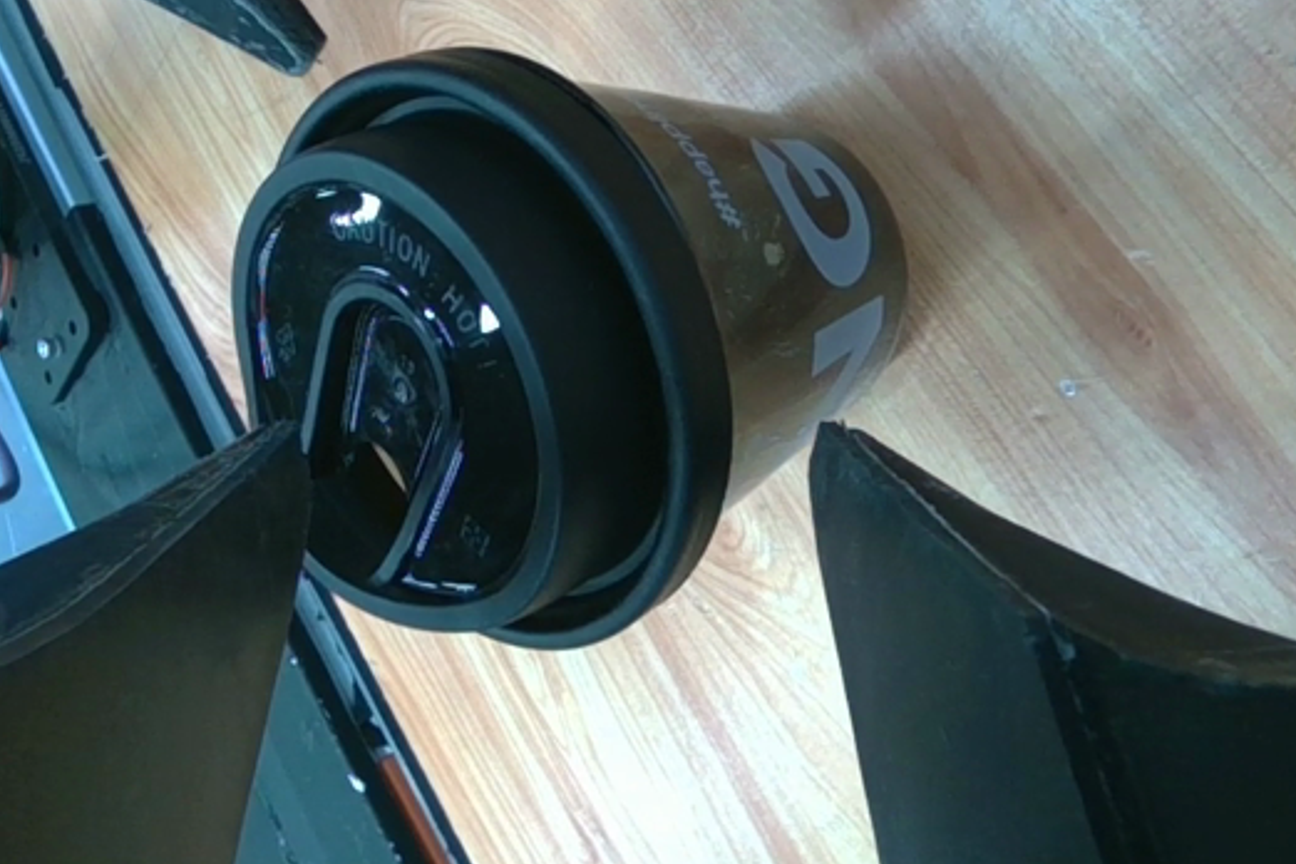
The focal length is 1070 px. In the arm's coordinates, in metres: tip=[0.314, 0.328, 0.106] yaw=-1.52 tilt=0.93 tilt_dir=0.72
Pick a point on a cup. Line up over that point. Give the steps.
Cup: pixel (569, 271)
Spot straight below the gripper: (555, 446)
Offset right in the image ≈ 0.009 m
Offset up in the image ≈ 0.027 m
Image right, in the arm's axes = (cos(yaw), sin(yaw)) = (cos(-1.52), sin(-1.52)) = (0.051, -0.999)
Image up, in the arm's axes = (-sin(yaw), cos(yaw)) = (0.999, 0.051)
Move = offset right × image right + offset up × image up = 0.009 × (0.051, -0.999) + 0.027 × (0.999, 0.051) = (0.027, -0.008) m
New position = tip + move = (0.314, 0.328) + (0.027, -0.008) = (0.341, 0.320) m
Length of the move = √(0.027² + (-0.008)²) = 0.028 m
Lined up already (within 0.02 m)? 0.028 ≥ 0.02, so no
